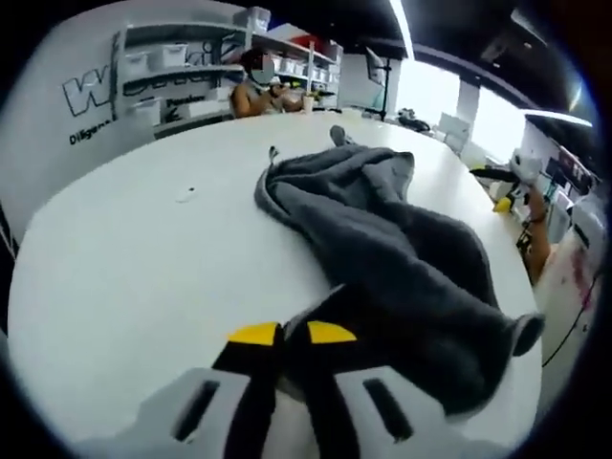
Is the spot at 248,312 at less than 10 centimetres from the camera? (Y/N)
N
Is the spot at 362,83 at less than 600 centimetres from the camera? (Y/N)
Y
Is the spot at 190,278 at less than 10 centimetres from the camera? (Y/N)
N
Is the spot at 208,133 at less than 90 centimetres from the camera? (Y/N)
Y
